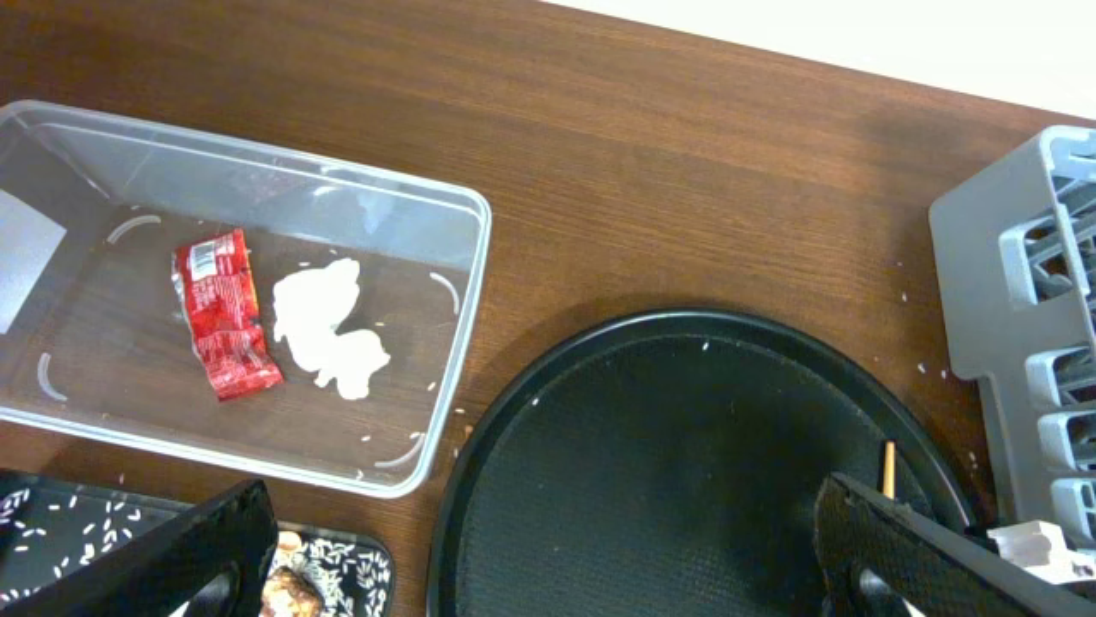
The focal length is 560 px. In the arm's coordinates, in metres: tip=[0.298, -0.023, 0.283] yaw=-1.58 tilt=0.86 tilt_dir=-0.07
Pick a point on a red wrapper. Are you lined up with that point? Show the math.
Red wrapper: pixel (211, 266)
Going straight down, the gripper lands at: (513, 532)
Gap right in the picture ≈ -0.223 m
Gap up in the picture ≈ 0.173 m
Picture right, in the arm's axes = (cos(yaw), sin(yaw)) = (cos(-1.58), sin(-1.58)) = (-0.009, -1.000)
Picture up, in the arm's axes = (-sin(yaw), cos(yaw)) = (1.000, -0.009)
Move = gap right · picture right + gap up · picture up = -0.223 · (-0.009, -1.000) + 0.173 · (1.000, -0.009) = (0.175, 0.221) m
Goal = tip + move = (0.298, -0.023) + (0.175, 0.221) = (0.473, 0.198) m
Distance to move = √(0.175² + 0.221²) = 0.282 m
Lined up (within 0.02 m)? 0.282 ≥ 0.02, so no
